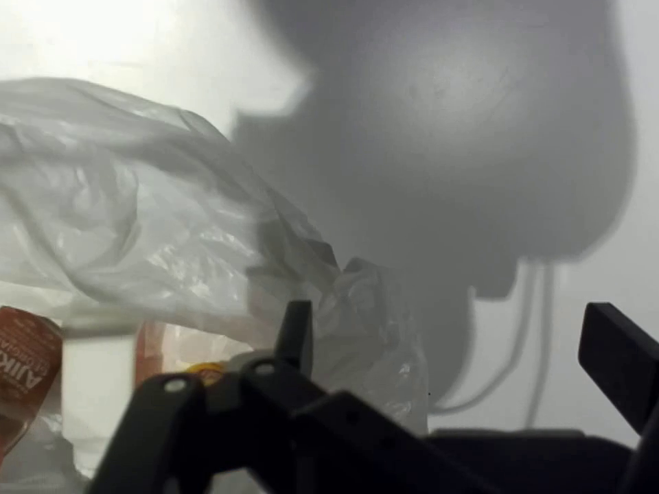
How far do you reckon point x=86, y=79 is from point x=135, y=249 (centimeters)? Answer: about 9.4 cm
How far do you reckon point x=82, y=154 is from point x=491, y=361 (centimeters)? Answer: about 31.0 cm
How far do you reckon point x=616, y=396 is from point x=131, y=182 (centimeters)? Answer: about 20.6 cm
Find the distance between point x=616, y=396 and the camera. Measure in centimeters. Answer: about 13.6 cm
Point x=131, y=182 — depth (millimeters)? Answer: about 231 mm
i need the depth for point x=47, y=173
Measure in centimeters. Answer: about 21.9 cm
